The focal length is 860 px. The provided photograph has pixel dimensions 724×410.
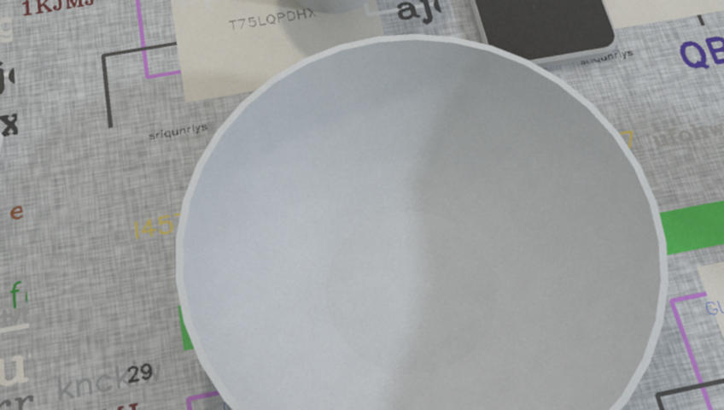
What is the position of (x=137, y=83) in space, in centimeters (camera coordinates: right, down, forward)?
(-11.6, -6.3, 44.4)

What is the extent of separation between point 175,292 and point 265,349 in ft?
0.200

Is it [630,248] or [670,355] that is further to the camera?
[670,355]

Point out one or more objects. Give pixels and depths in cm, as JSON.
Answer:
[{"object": "bowl", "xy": [420, 238], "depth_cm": 40.8}]

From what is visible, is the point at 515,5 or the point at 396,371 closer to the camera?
the point at 396,371

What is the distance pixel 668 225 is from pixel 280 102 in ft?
0.647

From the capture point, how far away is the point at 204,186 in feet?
1.161

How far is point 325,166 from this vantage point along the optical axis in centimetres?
40.5

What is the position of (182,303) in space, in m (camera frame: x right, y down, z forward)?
(-0.069, 0.038, 0.328)

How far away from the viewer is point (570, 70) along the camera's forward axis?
451 mm

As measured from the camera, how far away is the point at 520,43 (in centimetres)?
44.7

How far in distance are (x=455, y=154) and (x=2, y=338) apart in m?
0.226

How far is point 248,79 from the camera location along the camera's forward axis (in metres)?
0.446

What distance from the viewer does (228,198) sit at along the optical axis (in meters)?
0.372

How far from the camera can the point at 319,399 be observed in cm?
36.4

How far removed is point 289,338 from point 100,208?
11.7 cm

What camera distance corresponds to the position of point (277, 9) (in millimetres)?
463
